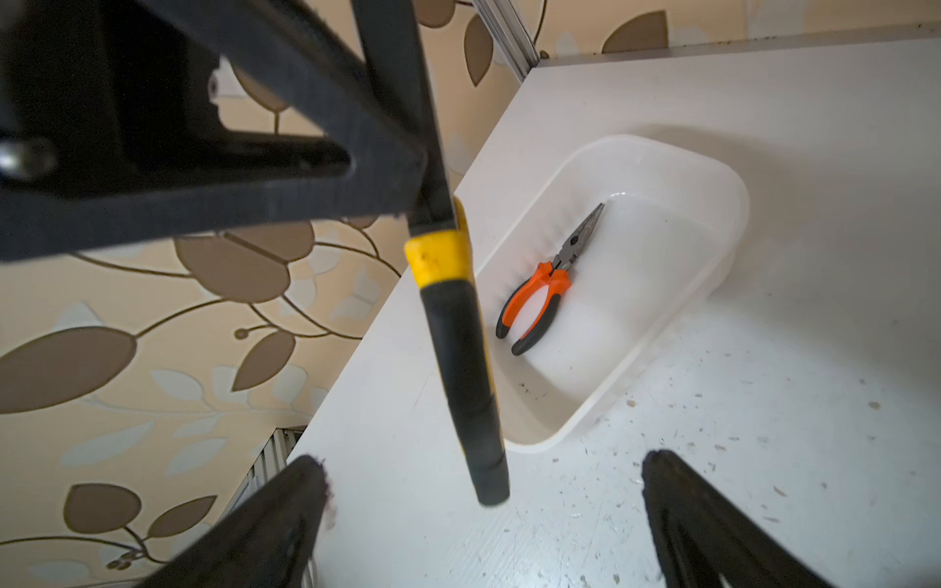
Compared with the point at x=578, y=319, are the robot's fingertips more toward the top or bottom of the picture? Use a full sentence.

The robot's fingertips are nearer the bottom of the picture than the point at x=578, y=319.

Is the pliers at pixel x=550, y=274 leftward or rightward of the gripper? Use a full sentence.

The pliers at pixel x=550, y=274 lies to the gripper's right.

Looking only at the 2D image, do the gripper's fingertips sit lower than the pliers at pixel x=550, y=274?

Yes.

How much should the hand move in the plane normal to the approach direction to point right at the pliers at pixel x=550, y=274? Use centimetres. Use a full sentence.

The in-plane displacement from the gripper axis to the pliers at pixel x=550, y=274 amounts to 7.2 centimetres right and 5.0 centimetres down.

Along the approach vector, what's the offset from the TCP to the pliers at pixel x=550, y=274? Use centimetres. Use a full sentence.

The remaining forward travel before the fingers are even with the pliers at pixel x=550, y=274 is 24.3 centimetres.

